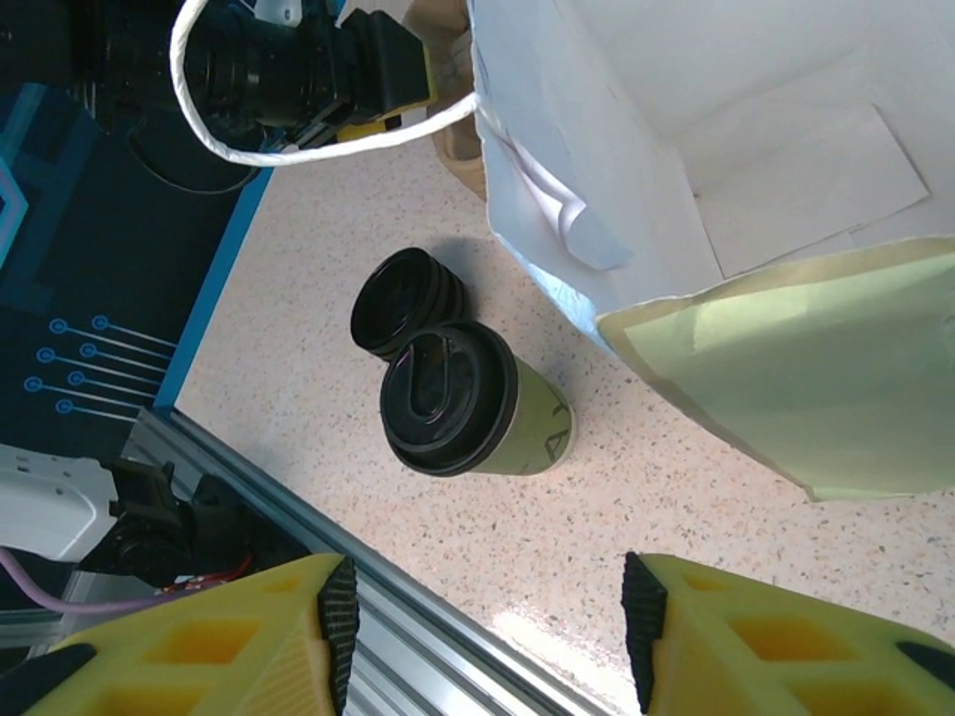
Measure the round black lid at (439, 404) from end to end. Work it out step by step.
Real span ≈ 8.5 cm
Edge pixels: (410, 464), (480, 325)
Apparent span = √((480 − 410)² + (464 − 325)²) = 156 px
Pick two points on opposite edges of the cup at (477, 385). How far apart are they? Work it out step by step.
Real span ≈ 8.0 cm
Edge pixels: (476, 322), (479, 471)
Apparent span = √((479 − 476)² + (471 − 322)²) = 149 px
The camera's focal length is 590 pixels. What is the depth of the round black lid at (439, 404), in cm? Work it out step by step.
Distance from the camera = focal length × real span ÷ apparent span = 590 × 8.5 ÷ 156 = 32.1 cm
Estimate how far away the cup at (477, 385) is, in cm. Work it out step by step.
Distance from the camera = focal length × real span ÷ apparent span = 590 × 8.0 ÷ 149 = 31.7 cm
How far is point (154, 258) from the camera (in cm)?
74.1
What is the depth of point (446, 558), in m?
0.424
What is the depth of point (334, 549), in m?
0.494
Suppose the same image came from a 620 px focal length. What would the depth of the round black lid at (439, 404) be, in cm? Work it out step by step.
Distance from the camera = focal length × real span ÷ apparent span = 620 × 8.5 ÷ 156 = 33.8 cm
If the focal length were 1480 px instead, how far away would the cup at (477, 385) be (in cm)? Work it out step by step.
Distance from the camera = focal length × real span ÷ apparent span = 1480 × 8.0 ÷ 149 = 79.5 cm
